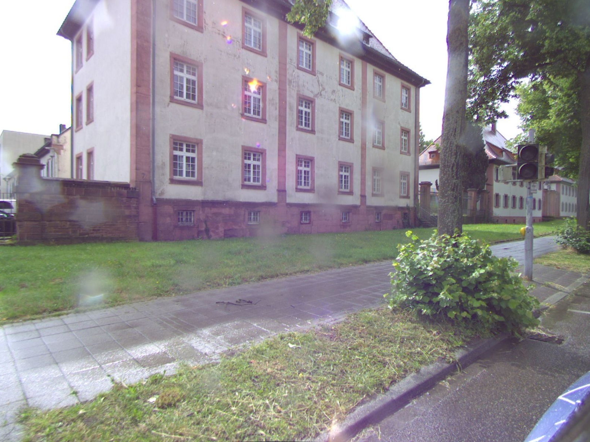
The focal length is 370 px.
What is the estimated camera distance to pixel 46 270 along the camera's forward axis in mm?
6936

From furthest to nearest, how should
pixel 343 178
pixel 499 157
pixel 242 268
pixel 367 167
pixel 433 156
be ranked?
1. pixel 433 156
2. pixel 499 157
3. pixel 367 167
4. pixel 343 178
5. pixel 242 268

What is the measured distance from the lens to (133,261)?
8110mm

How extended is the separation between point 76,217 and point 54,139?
15.5 m

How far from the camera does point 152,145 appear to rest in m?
14.5

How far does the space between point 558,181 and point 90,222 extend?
7722cm

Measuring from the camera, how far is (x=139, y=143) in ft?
46.6

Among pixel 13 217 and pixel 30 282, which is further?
pixel 13 217

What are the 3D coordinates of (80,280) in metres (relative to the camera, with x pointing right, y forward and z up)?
(-3.87, 6.43, -1.03)

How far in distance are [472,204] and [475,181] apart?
2977 millimetres

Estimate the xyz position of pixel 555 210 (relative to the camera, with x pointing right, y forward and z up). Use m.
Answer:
(44.15, 64.69, 1.79)

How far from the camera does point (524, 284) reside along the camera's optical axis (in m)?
7.64

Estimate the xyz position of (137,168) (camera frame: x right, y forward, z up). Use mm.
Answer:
(-6238, 14148, 1994)

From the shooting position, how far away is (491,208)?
42.8m

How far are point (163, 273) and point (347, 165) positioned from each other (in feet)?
60.1

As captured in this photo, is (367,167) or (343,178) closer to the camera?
(343,178)

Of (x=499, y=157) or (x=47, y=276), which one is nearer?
(x=47, y=276)

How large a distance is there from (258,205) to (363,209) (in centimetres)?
904

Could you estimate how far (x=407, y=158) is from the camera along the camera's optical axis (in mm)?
28894

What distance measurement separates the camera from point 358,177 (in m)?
24.5

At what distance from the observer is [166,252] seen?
30.5 ft

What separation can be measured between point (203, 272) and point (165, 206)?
8589 millimetres

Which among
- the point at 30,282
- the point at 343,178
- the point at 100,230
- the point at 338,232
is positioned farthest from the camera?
the point at 343,178
